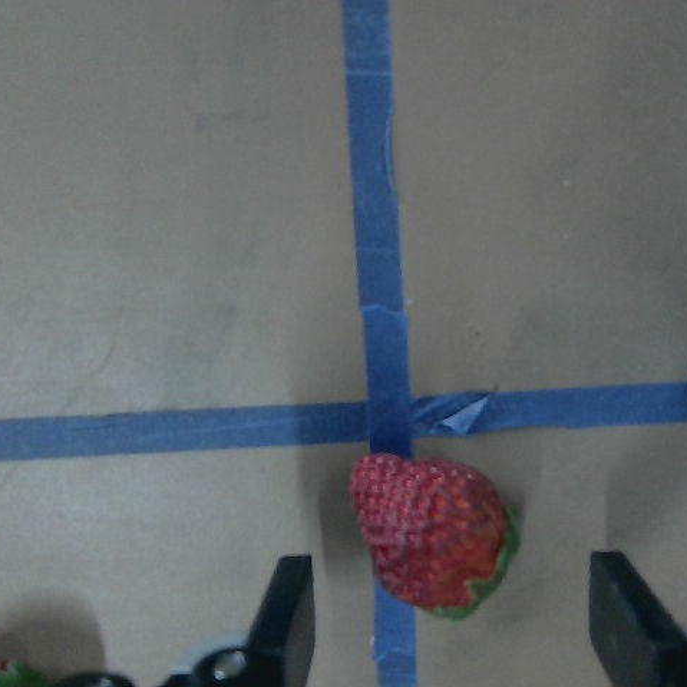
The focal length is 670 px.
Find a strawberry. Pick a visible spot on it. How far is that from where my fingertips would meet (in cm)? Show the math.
Where the fingertips would meet: pixel (450, 586), depth: about 16.0 cm
Strawberry: pixel (441, 534), depth: about 13.5 cm
Ahead = object depth - fingertip depth = 13.5 - 16.0 = -2.5 cm
Right of the fingertips: about -0.4 cm
Down from the fingertips: about -2.0 cm
Distance = sqrt(ahead^2 + right^2 + down^2) = sqrt((-2.5)^2 + (-0.4)^2 + (-2.0)^2) = 3.2 cm
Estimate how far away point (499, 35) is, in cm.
14.1
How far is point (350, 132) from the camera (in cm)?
14.4
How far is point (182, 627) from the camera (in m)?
0.165
